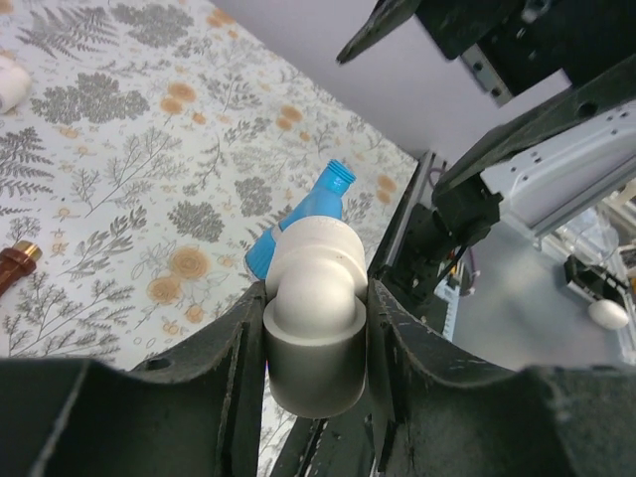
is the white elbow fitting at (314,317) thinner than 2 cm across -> No.
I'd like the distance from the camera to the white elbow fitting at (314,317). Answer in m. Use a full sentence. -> The distance between the lens and the white elbow fitting at (314,317) is 0.114 m.
